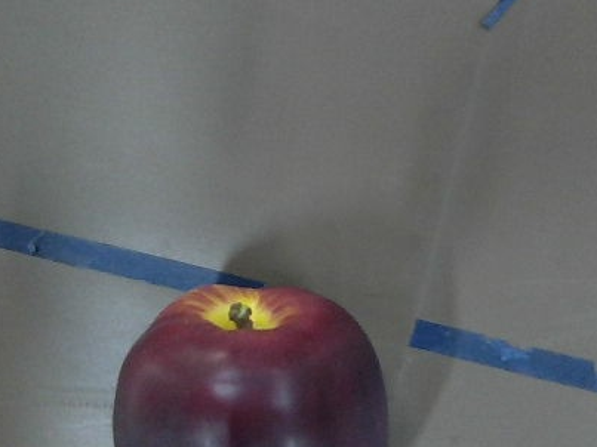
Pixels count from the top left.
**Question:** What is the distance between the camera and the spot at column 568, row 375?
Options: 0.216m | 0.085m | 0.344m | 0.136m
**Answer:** 0.216m

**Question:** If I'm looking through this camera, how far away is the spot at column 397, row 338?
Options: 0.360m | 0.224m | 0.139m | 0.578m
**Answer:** 0.224m

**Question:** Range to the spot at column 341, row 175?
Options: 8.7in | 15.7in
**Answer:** 8.7in

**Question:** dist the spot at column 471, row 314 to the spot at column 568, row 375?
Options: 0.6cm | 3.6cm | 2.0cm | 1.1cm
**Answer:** 3.6cm

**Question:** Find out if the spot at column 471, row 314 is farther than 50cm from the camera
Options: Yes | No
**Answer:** No

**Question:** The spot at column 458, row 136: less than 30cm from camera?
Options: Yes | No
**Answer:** Yes

